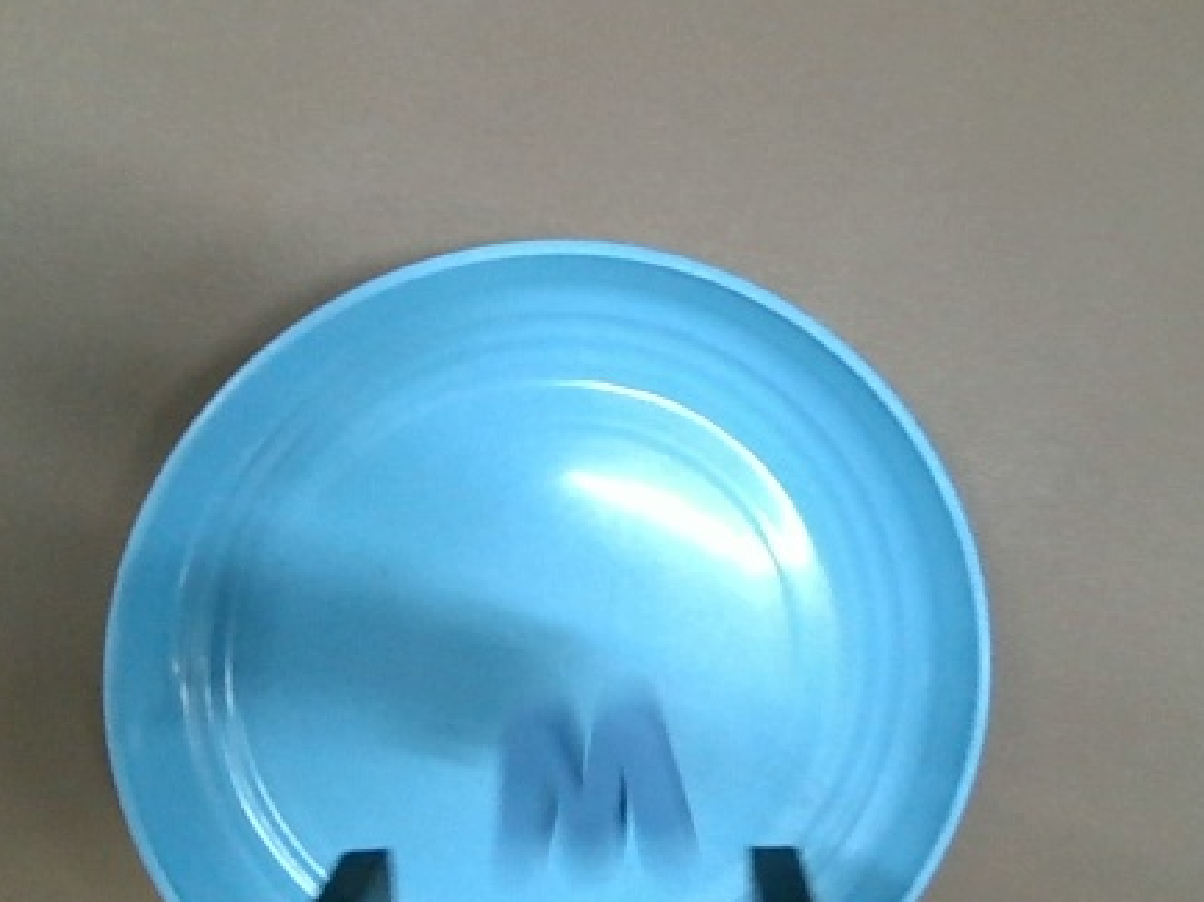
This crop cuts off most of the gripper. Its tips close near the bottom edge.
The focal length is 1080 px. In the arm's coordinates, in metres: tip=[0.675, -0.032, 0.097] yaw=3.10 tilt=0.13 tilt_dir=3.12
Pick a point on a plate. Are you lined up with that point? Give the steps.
Plate: pixel (362, 559)
Going straight down, the gripper lands at: (542, 710)
Error right in the image ≈ -0.041 m
Error up in the image ≈ 0.038 m
Image right, in the arm's axes = (cos(yaw), sin(yaw)) = (cos(3.10), sin(3.10)) = (-0.999, 0.042)
Image up, in the arm's axes = (-sin(yaw), cos(yaw)) = (-0.042, -0.999)
Move = error right × image right + error up × image up = -0.041 × (-0.999, 0.042) + 0.038 × (-0.042, -0.999) = (0.039, -0.040) m
Goal = tip + move = (0.675, -0.032) + (0.039, -0.040) = (0.714, -0.072) m
Length of the move = √(0.039² + (-0.040)²) = 0.056 m
Lined up (within 0.02 m)? 0.056 ≥ 0.02, so no
